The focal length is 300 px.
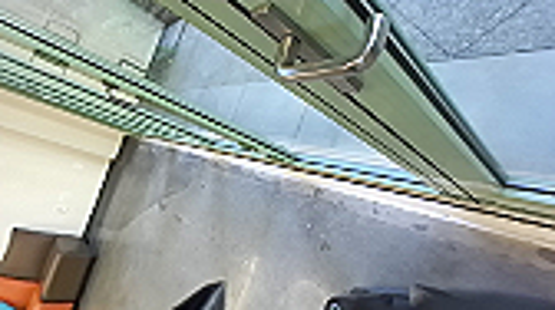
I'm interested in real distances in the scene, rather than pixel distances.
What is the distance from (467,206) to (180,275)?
1.99m

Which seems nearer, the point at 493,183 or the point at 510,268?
the point at 493,183

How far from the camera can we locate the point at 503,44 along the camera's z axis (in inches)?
44.33

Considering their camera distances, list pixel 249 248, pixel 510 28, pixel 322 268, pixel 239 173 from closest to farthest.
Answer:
pixel 510 28 → pixel 322 268 → pixel 249 248 → pixel 239 173

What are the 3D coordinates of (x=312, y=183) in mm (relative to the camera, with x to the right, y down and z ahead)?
(199, 156, 1655)

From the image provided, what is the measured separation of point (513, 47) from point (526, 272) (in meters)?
0.79

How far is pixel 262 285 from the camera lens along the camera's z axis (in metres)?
1.66

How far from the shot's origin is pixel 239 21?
14.21 inches

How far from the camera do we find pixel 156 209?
2.88m

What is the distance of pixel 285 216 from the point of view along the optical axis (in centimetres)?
171.6

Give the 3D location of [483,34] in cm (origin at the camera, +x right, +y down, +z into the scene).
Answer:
(83.2, -48.5, 118.8)

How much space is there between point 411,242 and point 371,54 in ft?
3.71

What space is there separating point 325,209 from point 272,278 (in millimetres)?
491

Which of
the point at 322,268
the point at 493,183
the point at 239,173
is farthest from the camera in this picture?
the point at 239,173

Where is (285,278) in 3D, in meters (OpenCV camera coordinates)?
(0.049, 0.654, 1.569)

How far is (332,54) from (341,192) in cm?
120.2

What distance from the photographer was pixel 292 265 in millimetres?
1566

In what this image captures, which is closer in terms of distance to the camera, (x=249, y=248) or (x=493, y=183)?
(x=493, y=183)

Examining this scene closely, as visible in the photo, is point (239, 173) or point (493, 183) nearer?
point (493, 183)

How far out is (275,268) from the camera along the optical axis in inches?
64.49

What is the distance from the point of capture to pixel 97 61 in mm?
930

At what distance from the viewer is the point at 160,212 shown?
281.3 centimetres

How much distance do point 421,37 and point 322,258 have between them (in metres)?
1.15
